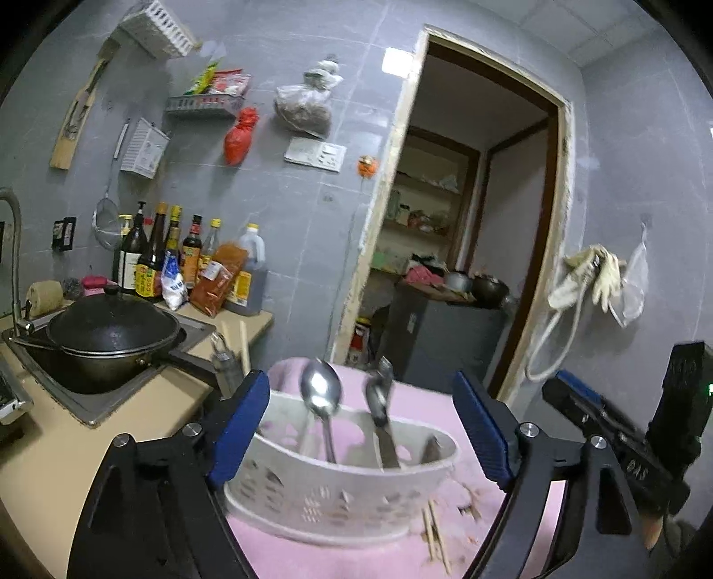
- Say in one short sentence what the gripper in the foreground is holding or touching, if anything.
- The gripper's jaws are open and don't appear to be holding anything.
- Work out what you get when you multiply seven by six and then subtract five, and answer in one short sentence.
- Seven times six minus five is 37.
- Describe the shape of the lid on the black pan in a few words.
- Round and domed
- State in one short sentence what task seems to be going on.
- Someone seems to be using a gripper to sort or move kitchen utensils.
- Please tell me the depth of the surface at (571, 391) as seen from the camera.
- The distance between the lens and the surface at (571, 391) is 12.8 cm.
